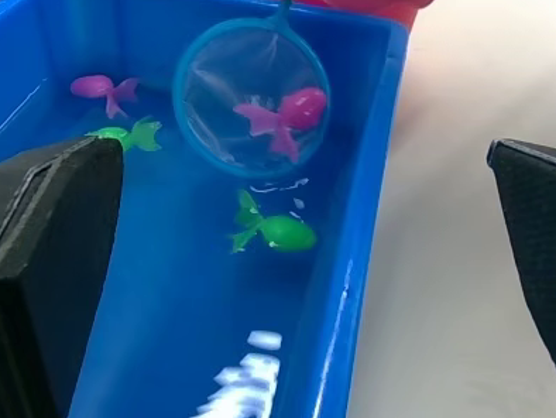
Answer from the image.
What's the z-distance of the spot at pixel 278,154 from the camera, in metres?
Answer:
0.262 metres
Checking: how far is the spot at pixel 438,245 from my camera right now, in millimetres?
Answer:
269 millimetres
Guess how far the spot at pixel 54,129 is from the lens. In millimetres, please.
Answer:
297 millimetres
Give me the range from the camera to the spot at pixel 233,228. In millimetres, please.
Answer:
256 millimetres
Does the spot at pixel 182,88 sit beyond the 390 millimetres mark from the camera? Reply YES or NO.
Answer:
NO
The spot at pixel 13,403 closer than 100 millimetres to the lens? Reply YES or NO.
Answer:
YES
